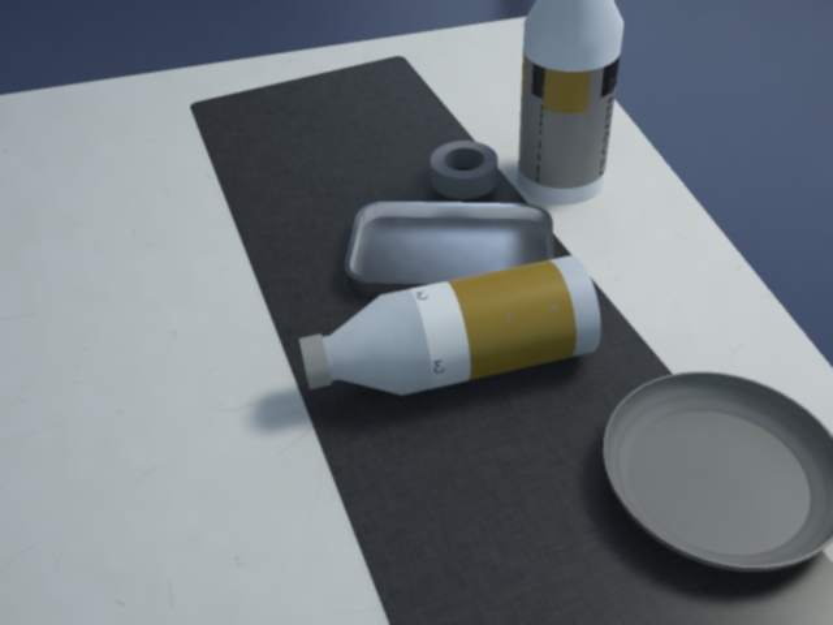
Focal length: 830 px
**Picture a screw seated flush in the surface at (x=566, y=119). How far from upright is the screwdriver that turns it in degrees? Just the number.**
90

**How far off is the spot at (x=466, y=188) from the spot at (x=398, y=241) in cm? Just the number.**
7.5

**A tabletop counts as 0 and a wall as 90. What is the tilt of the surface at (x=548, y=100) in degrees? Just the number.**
90

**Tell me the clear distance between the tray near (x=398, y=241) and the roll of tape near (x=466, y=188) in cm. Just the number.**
2.5

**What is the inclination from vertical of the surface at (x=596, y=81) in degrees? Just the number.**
0

